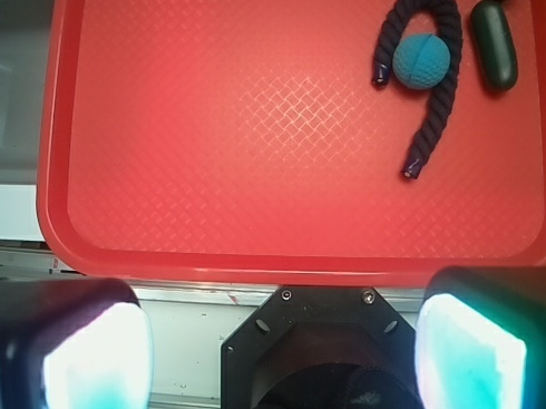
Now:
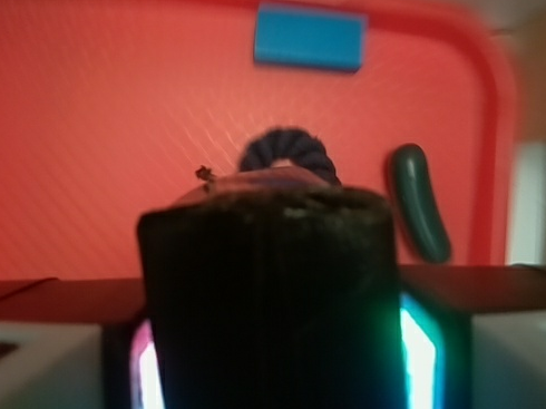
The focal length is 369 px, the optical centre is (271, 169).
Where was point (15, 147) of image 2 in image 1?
[194, 37]
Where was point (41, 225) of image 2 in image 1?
[218, 89]
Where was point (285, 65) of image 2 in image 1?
out of view
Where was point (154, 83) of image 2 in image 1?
out of view
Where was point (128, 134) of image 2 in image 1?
[275, 20]
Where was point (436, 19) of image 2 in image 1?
out of view
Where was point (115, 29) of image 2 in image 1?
out of view
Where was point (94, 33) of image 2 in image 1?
out of view
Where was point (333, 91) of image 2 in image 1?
out of view
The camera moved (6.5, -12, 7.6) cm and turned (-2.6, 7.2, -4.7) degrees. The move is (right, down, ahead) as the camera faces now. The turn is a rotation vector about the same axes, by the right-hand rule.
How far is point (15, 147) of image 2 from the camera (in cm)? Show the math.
Same point in image 1: (194, 37)
Lens distortion: too large to triangulate
Estimated depth ~ 21.9 cm
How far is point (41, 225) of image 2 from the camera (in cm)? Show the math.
Same point in image 1: (218, 89)
Lens distortion: too large to triangulate
Estimated depth ~ 21.9 cm
